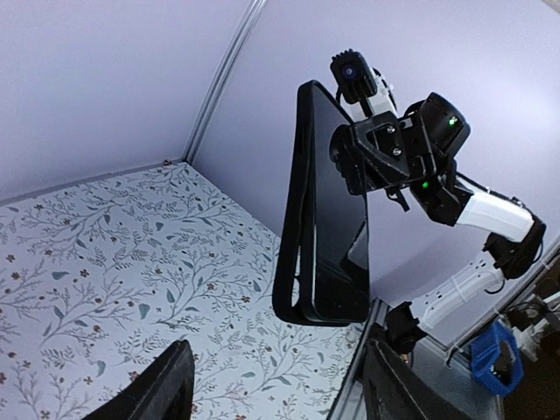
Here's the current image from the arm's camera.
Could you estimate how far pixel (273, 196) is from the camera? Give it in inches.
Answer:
33.7 inches
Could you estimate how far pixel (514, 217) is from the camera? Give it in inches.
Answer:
14.5 inches
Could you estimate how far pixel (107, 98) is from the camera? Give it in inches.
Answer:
21.8 inches
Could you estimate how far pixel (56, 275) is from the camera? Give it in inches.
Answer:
15.6 inches
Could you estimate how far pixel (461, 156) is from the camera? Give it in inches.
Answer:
23.9 inches
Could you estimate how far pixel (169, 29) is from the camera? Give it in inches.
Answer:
22.5 inches
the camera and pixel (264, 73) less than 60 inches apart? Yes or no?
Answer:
yes
